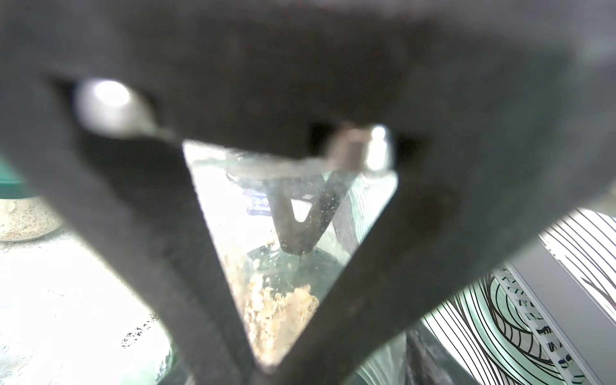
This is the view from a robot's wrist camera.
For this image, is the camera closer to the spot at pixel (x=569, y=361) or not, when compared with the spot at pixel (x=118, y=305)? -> yes
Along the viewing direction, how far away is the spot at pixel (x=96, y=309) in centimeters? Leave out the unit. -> 27.0
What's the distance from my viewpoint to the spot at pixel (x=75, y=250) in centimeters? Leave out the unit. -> 29.0
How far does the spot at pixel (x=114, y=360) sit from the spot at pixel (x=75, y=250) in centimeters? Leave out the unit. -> 14.5
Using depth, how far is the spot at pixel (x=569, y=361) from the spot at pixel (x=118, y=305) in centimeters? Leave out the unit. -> 50.9
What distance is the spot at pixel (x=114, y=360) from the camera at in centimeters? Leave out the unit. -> 25.5
